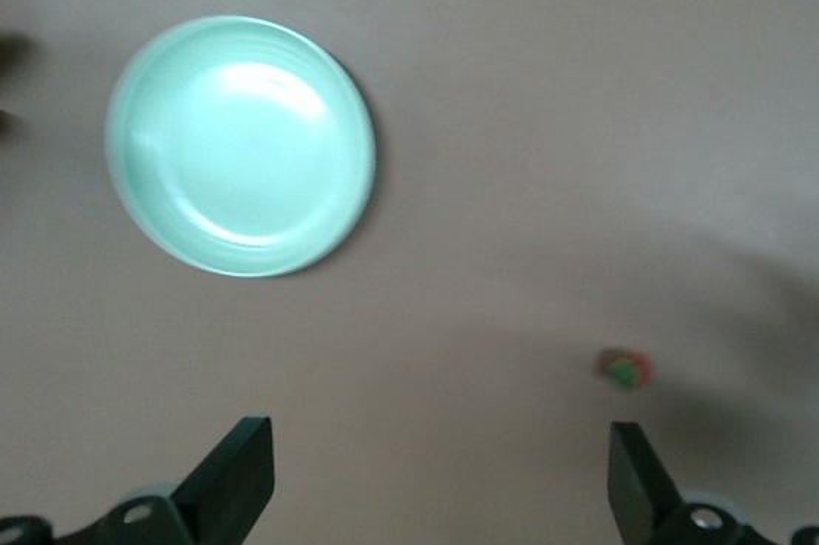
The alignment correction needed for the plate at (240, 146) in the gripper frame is 7.1 in to the left and 4.3 in up.
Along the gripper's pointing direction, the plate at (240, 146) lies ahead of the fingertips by 12.0 in.
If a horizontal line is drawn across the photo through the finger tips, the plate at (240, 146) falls above it.
